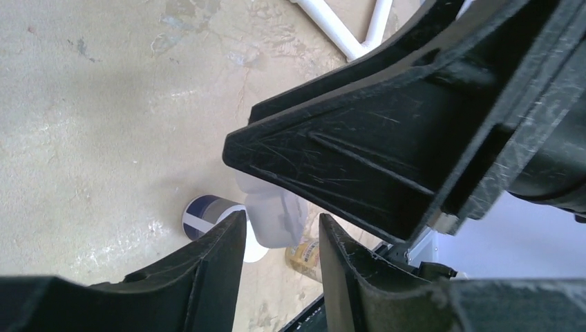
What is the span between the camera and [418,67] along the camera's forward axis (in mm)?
93

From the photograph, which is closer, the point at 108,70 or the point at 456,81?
the point at 456,81

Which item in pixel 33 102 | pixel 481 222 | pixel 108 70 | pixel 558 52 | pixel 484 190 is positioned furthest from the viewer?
pixel 481 222

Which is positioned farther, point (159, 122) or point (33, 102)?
point (159, 122)

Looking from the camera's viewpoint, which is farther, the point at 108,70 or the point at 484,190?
the point at 108,70

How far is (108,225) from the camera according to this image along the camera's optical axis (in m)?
0.248

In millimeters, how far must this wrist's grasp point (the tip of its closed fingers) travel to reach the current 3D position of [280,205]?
8

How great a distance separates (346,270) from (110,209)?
0.788ft

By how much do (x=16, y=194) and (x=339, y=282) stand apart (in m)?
0.241

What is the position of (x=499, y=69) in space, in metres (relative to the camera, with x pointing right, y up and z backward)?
(0.063, 0.030, -0.091)

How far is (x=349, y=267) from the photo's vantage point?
8.1 centimetres

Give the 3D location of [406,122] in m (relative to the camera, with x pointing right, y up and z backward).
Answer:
(0.039, 0.016, -0.105)

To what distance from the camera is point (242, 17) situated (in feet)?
1.055

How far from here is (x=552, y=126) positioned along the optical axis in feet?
0.312

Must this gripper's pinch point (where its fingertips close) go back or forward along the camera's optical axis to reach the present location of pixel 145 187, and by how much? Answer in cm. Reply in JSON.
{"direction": "forward", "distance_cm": 11.9}

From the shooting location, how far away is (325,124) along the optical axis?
0.108m

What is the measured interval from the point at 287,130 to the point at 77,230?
219mm

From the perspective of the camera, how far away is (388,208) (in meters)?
0.114

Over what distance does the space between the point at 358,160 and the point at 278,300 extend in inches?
13.70

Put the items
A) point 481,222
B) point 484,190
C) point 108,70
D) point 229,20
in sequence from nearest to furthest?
point 484,190, point 108,70, point 229,20, point 481,222

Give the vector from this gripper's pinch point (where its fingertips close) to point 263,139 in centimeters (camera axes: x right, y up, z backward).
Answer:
(-0.5, 3.5, 3.6)

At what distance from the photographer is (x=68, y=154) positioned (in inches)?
8.83

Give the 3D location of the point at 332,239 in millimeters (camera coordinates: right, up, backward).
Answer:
(13, -25, -104)

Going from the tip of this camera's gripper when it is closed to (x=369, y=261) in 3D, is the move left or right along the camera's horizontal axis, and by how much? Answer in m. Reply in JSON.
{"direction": "right", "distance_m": 0.028}

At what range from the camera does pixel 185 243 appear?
299mm

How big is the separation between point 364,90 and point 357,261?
0.056 m

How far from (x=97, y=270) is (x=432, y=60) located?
285 millimetres
